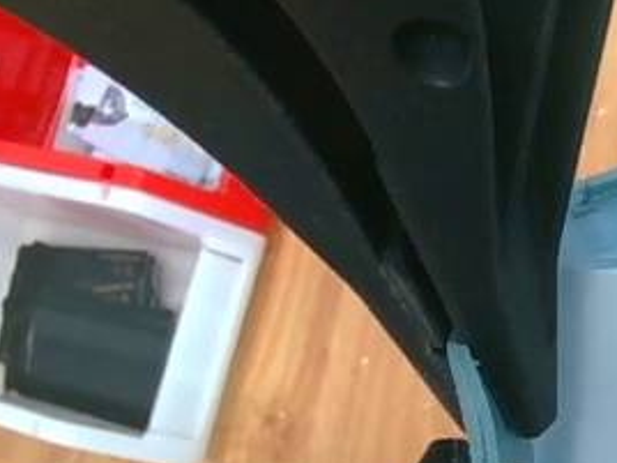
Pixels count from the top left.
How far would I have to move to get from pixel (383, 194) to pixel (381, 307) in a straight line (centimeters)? 1.8
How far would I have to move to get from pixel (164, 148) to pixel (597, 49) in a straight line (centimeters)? 42.5
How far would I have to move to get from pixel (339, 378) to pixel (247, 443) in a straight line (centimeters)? 5.9
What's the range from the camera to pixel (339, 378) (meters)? 0.497
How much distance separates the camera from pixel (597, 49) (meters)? 0.152
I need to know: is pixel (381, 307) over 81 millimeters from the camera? Yes.
